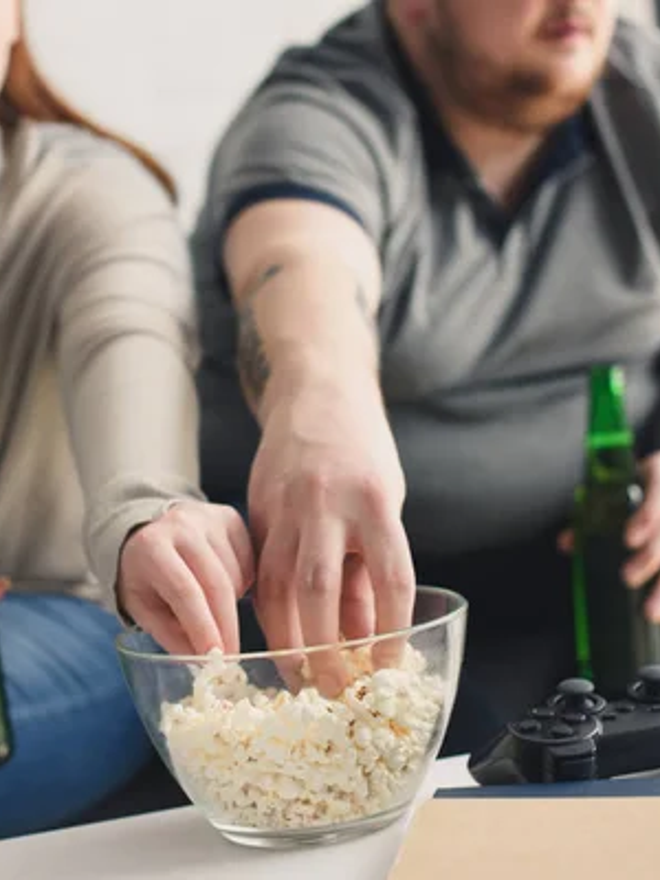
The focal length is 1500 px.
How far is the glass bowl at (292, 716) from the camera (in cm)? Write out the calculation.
Edge pixels: (118, 655), (463, 655)
True size ≈ 15.4 cm
Size in pixels = 463 - 118 = 345 px
Distance = focal length * true size / size in pixels = 1500 * 15.4 / 345 = 67.0 cm
